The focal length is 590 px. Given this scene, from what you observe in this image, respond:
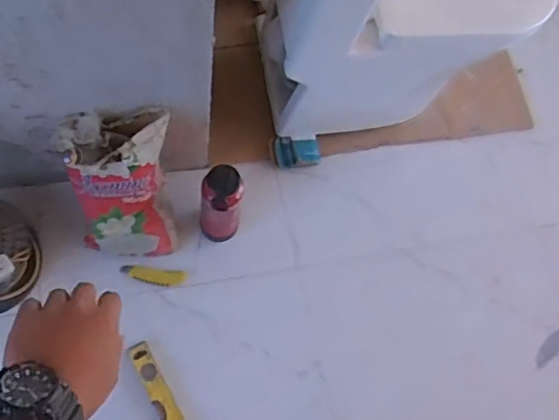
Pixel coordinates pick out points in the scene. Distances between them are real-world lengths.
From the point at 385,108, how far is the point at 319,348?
656 millimetres

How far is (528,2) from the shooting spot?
1.38 meters

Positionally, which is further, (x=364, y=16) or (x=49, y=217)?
(x=49, y=217)

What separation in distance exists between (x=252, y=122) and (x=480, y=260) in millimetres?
746

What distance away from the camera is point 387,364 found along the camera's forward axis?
57.30 inches

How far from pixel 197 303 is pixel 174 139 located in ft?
1.31

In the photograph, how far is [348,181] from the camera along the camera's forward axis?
157.4 cm

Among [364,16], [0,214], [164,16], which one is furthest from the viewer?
[0,214]

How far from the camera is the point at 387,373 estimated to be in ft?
4.77

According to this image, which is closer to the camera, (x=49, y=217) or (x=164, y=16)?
(x=164, y=16)

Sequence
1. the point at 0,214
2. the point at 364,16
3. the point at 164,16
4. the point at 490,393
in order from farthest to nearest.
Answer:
1. the point at 490,393
2. the point at 0,214
3. the point at 364,16
4. the point at 164,16

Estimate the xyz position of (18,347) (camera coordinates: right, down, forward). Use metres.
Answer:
(-0.203, 0.107, 0.446)

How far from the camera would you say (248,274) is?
4.842 feet

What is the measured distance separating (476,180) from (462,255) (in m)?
0.22

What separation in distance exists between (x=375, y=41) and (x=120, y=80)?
523 mm

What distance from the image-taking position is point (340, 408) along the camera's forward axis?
1377 mm

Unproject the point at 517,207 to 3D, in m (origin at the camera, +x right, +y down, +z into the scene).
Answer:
(0.602, -0.007, 1.578)

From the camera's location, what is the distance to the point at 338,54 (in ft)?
4.05

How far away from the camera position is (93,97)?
3.748 feet

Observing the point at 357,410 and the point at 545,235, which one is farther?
the point at 545,235

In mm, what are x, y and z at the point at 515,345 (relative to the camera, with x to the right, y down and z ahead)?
(573, 330, 1518)

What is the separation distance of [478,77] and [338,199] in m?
0.58

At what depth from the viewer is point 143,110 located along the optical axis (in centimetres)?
119.9
